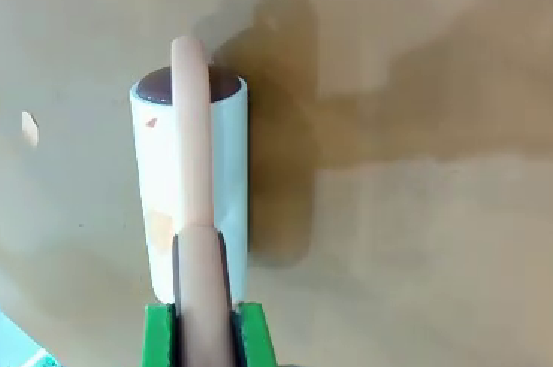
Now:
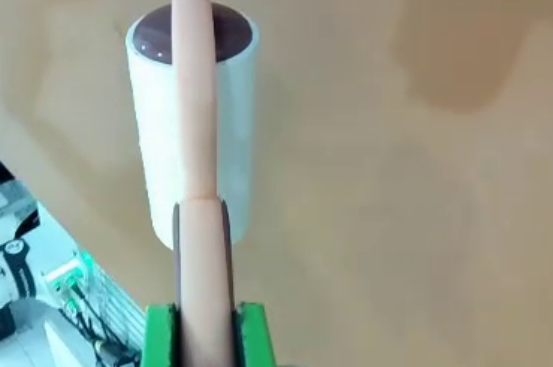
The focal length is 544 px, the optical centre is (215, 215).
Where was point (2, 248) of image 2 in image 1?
out of view
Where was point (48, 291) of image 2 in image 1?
out of view
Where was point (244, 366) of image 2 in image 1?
on the gripper
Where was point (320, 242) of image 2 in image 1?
hidden
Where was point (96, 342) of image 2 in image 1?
out of view
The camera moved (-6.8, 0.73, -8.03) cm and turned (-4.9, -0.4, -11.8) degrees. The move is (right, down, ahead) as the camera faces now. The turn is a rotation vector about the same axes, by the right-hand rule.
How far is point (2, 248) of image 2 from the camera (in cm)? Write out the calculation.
Match in image 1: out of view, so can't triangulate
Depth by eye ≈ 100.7 cm
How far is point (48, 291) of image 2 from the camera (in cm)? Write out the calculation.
Match in image 1: out of view, so can't triangulate
Depth by eye ≈ 104.0 cm
